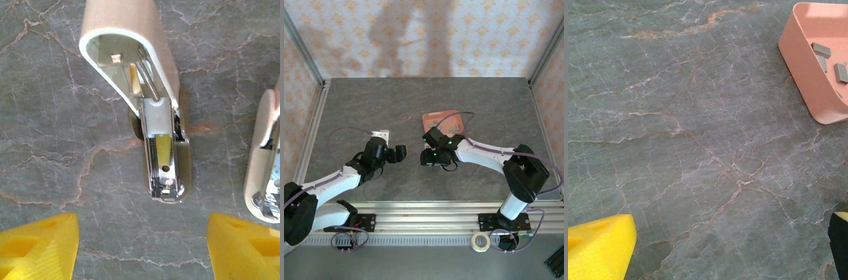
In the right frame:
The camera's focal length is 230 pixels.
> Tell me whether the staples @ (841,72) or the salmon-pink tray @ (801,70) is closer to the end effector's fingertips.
the salmon-pink tray
